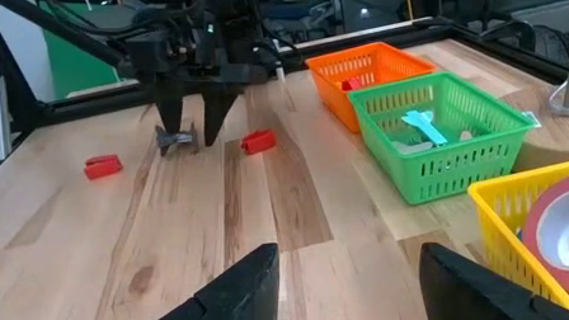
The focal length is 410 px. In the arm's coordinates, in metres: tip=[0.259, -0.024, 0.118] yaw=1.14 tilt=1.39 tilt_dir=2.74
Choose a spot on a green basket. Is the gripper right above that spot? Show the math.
Green basket: pixel (433, 173)
Going straight down, the gripper lands: below the picture
Error right in the picture ≈ 0.064 m
Error up in the picture ≈ 0.198 m
Picture right, in the arm's axes = (cos(yaw), sin(yaw)) = (cos(1.14), sin(1.14)) = (0.418, 0.909)
Picture up, in the arm's axes = (-sin(yaw), cos(yaw)) = (-0.909, 0.418)
Move = error right × picture right + error up × picture up = 0.064 × (0.418, 0.909) + 0.198 × (-0.909, 0.418) = (-0.153, 0.141) m
New position = tip + move = (0.259, -0.024) + (-0.153, 0.141) = (0.106, 0.117) m
Distance to move = √((-0.153)² + 0.141²) = 0.208 m
Lined up (within 0.02 m)? 0.208 ≥ 0.02, so no
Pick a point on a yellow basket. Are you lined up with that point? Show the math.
Yellow basket: pixel (504, 194)
Going straight down, the gripper lands: below the picture
Error right in the picture ≈ 0.096 m
Error up in the picture ≈ 0.139 m
Picture right, in the arm's axes = (cos(yaw), sin(yaw)) = (cos(1.14), sin(1.14)) = (0.418, 0.909)
Picture up, in the arm's axes = (-sin(yaw), cos(yaw)) = (-0.909, 0.418)
Move = error right × picture right + error up × picture up = 0.096 × (0.418, 0.909) + 0.139 × (-0.909, 0.418) = (-0.086, 0.145) m
New position = tip + move = (0.259, -0.024) + (-0.086, 0.145) = (0.173, 0.121) m
Distance to move = √((-0.086)² + 0.145²) = 0.169 m
Lined up (within 0.02 m)? 0.169 ≥ 0.02, so no
